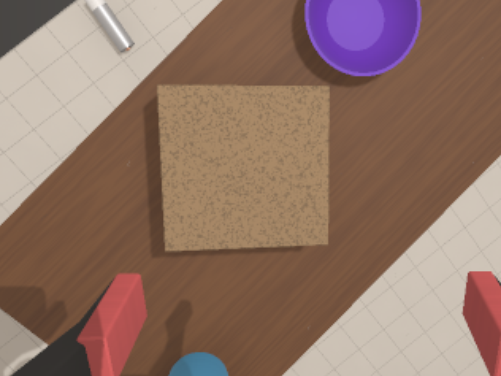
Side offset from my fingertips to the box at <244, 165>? 5.1 cm left
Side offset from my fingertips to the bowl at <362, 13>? 5.1 cm right
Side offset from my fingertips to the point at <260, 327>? 4.6 cm left
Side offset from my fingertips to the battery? 16.6 cm left
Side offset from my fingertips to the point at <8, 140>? 26.1 cm left
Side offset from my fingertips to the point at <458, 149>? 15.3 cm right
